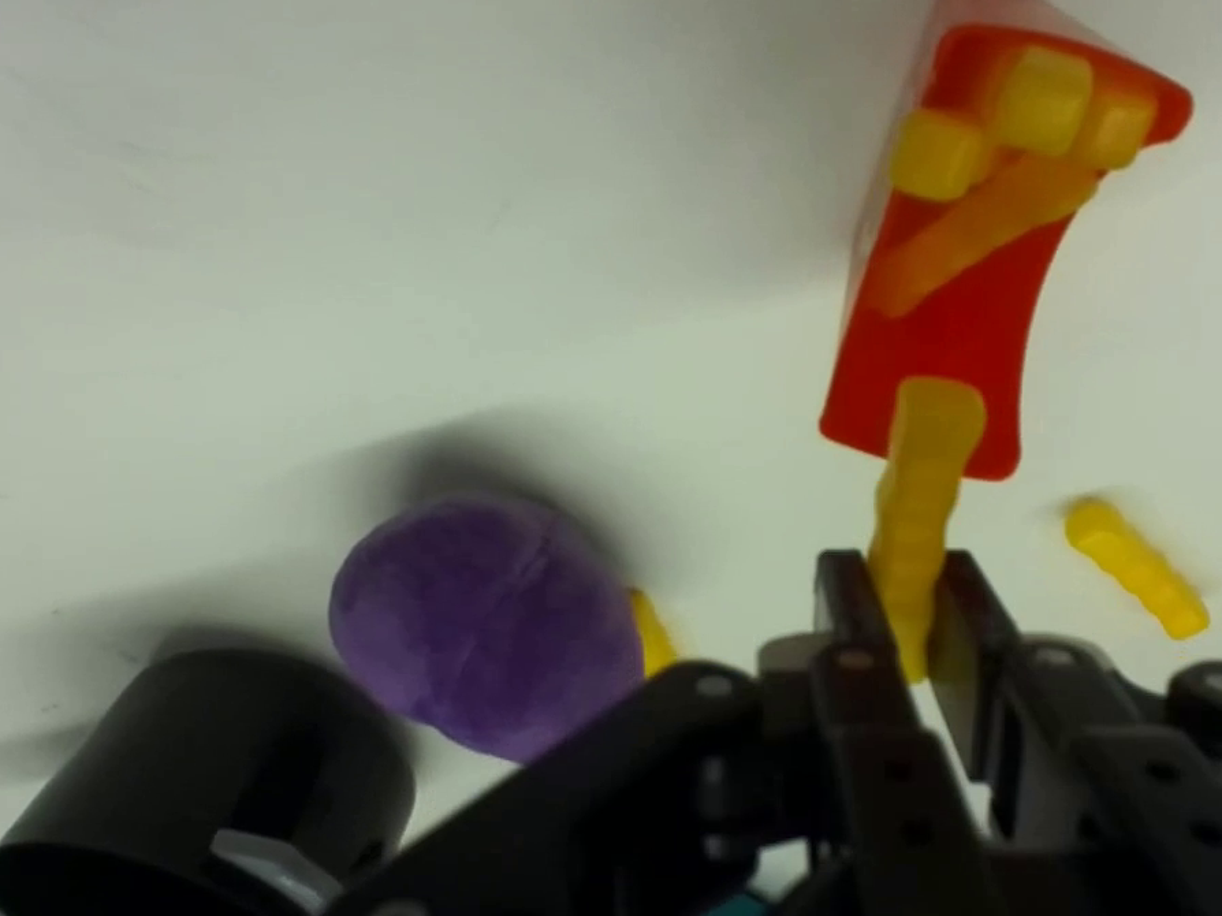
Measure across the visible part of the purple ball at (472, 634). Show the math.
True size ~ 6.8 cm
Endpoints: (384, 708), (588, 539)
Apparent size = sqrt((588 - 384)**2 + (708 - 539)**2) = 265 px
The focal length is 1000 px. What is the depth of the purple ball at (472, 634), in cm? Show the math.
Distance = focal length * true size / apparent size = 1000 * 6.8 / 265 = 25.7 cm
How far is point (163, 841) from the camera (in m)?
0.283
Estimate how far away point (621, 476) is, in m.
0.282
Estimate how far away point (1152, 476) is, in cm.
26.4
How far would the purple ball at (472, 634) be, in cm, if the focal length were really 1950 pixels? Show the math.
Distance = focal length * true size / apparent size = 1950 * 6.8 / 265 = 50.0 cm
